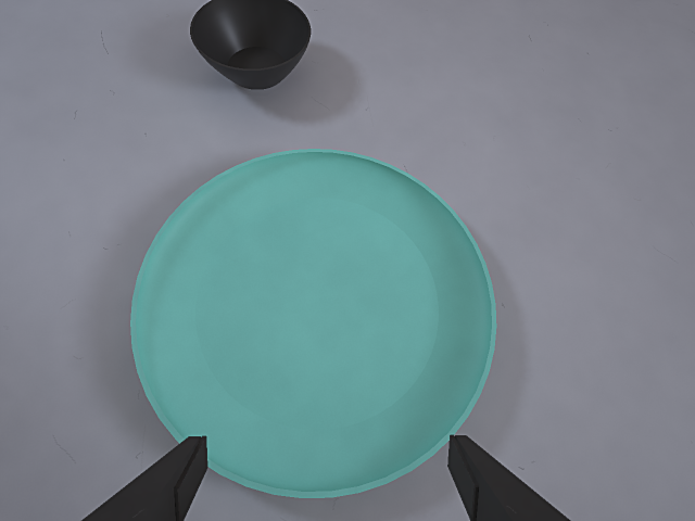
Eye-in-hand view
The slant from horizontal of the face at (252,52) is 1 deg.
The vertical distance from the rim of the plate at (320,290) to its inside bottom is 1.6 centimeters.
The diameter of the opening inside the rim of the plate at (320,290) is 22.1 centimeters.
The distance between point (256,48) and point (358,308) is 26.3 centimeters.
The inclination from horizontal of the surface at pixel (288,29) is 59 deg.
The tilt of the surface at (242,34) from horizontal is 55 deg.
